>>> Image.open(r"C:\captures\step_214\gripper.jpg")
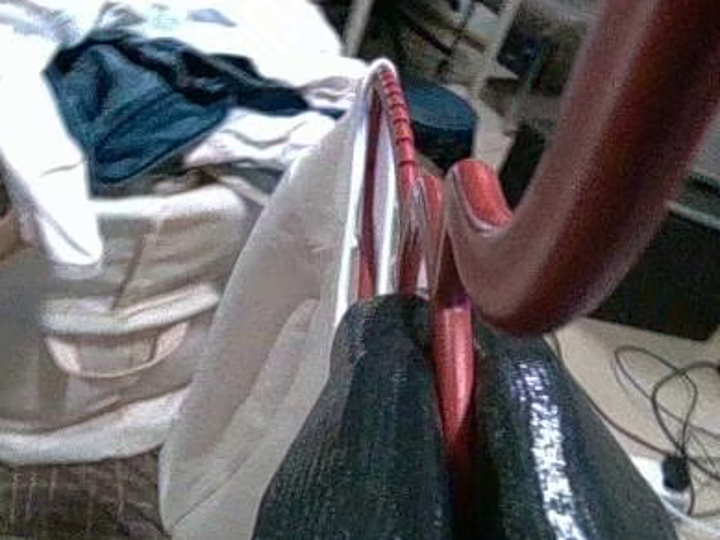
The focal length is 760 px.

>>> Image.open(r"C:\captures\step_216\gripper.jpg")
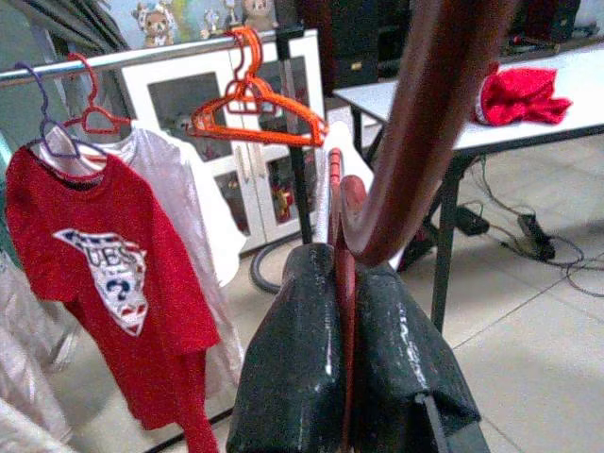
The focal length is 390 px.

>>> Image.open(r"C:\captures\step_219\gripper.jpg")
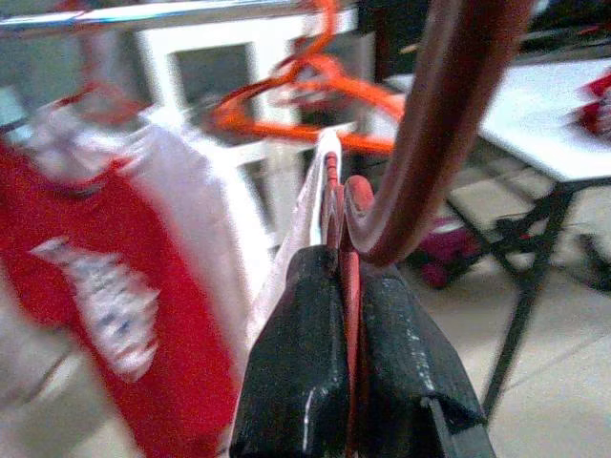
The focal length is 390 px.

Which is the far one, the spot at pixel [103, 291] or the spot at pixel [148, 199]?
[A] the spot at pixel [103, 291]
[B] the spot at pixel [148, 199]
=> A
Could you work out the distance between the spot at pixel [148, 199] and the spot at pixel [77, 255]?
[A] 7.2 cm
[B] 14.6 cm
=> B
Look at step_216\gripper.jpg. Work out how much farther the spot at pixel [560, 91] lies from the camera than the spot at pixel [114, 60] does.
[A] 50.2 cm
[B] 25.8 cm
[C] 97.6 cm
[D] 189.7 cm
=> B
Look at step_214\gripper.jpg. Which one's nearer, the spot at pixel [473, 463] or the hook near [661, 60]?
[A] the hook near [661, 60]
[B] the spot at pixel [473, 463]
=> A
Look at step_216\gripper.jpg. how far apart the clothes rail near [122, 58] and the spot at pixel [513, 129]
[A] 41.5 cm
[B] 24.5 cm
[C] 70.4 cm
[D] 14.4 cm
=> C
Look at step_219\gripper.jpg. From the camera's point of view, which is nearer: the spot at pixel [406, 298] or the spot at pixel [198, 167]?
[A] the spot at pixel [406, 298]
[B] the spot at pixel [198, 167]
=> A
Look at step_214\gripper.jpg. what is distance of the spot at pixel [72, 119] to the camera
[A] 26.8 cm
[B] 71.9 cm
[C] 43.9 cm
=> C
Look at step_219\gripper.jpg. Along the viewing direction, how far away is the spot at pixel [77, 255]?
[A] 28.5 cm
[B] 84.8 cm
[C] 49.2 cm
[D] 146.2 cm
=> C
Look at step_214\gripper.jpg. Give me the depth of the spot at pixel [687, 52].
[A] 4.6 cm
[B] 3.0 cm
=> A
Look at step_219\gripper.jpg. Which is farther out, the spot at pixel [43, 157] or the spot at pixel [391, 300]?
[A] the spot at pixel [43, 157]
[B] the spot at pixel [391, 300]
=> A
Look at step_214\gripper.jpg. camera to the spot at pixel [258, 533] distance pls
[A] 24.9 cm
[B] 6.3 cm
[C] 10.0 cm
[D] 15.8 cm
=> B
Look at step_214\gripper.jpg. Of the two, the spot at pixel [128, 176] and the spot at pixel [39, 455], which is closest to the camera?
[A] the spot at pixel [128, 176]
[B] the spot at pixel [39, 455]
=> A
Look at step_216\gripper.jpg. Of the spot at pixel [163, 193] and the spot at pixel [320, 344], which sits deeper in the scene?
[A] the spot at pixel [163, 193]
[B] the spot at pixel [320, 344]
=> A
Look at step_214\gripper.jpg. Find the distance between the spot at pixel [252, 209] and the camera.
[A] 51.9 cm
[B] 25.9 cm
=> A
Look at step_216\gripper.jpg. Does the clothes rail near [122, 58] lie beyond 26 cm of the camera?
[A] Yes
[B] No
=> A
